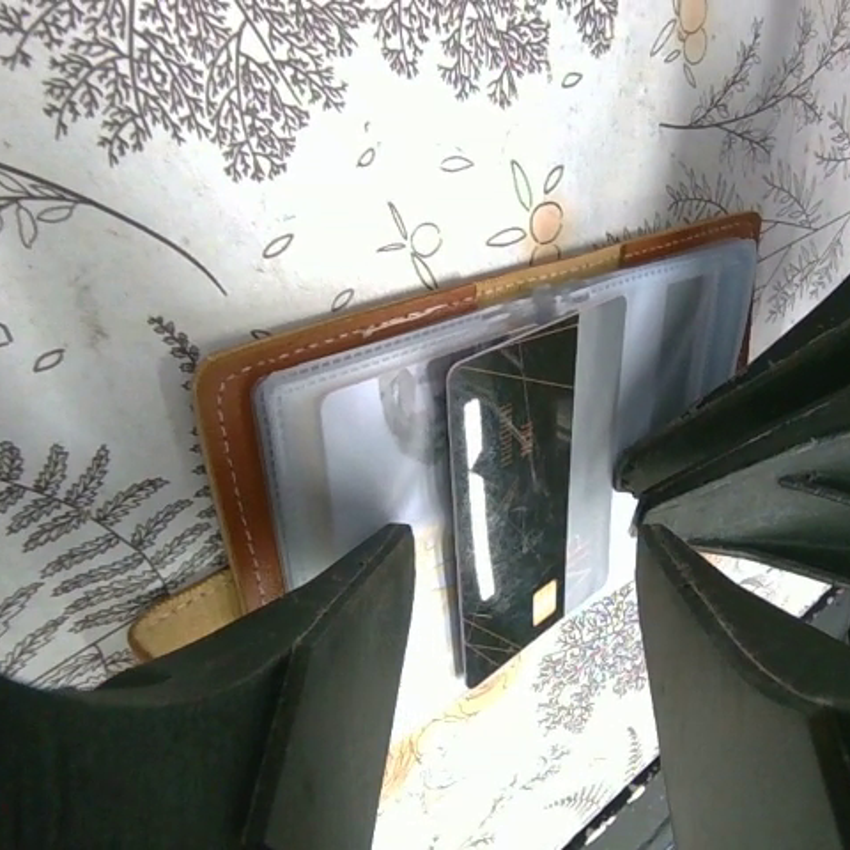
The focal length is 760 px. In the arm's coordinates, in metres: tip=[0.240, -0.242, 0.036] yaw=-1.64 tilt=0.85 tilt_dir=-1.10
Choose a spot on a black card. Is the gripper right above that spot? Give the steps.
Black card: at (509, 394)
Where the gripper would land: (469, 495)
Offset right in the image ≈ 0.010 m
Offset up in the image ≈ 0.021 m
Image right, in the arm's axes = (cos(yaw), sin(yaw)) = (cos(-1.64), sin(-1.64)) = (-0.069, -0.998)
Image up, in the arm's axes = (-sin(yaw), cos(yaw)) = (0.998, -0.069)
Move = offset right · image right + offset up · image up = 0.010 · (-0.069, -0.998) + 0.021 · (0.998, -0.069) = (0.020, -0.011) m
Target = tip + move = (0.240, -0.242) + (0.020, -0.011) = (0.260, -0.253) m
Length of the move = √(0.020² + (-0.011)²) = 0.023 m
Lined up (within 0.02 m)? 0.023 ≥ 0.02, so no
